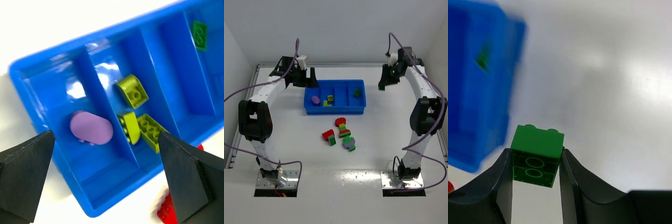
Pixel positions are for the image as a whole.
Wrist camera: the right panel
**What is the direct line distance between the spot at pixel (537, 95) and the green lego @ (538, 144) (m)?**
0.173 meters.

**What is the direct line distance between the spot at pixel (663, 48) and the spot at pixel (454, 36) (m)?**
0.260 meters.

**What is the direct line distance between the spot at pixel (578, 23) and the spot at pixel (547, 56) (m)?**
0.055 meters.

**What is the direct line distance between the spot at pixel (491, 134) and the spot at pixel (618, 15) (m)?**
0.209 meters.

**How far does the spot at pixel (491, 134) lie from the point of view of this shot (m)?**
0.262 meters.

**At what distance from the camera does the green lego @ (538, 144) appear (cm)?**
13.6 centimeters.

